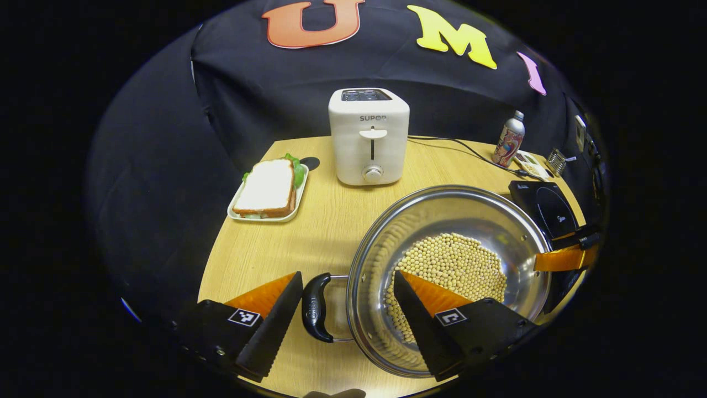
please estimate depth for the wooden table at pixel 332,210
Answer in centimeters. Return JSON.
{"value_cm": 26.6}
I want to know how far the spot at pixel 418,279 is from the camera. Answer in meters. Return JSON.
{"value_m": 0.122}
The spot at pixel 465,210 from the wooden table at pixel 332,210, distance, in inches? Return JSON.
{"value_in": 7.5}
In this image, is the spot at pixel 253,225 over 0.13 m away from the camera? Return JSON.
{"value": true}
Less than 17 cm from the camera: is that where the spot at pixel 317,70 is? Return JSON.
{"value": false}
